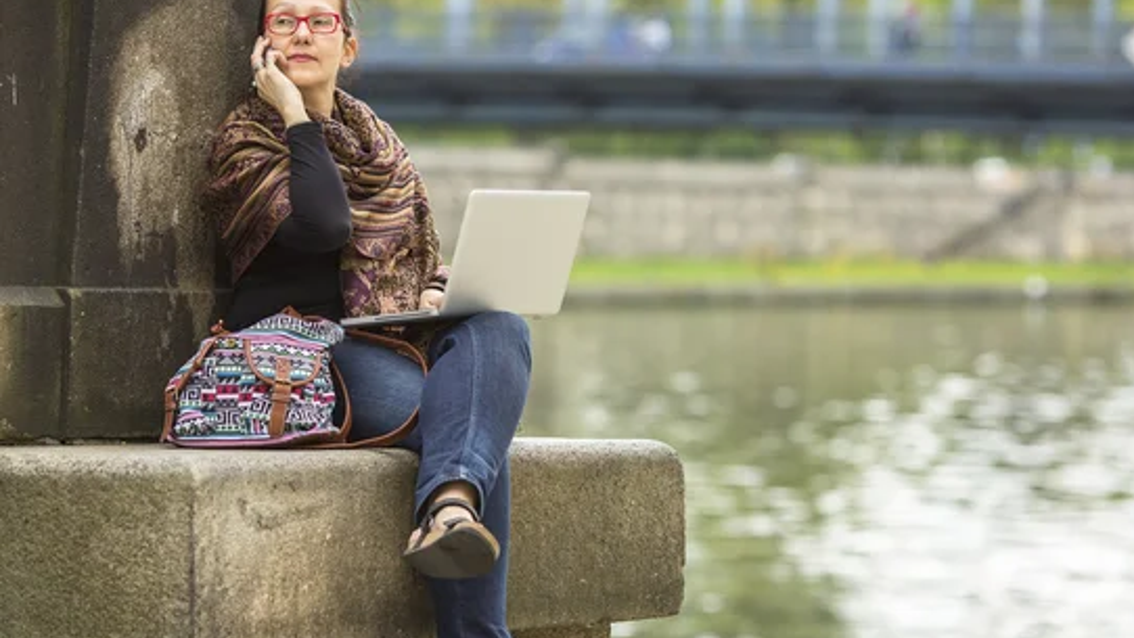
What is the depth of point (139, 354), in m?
9.270
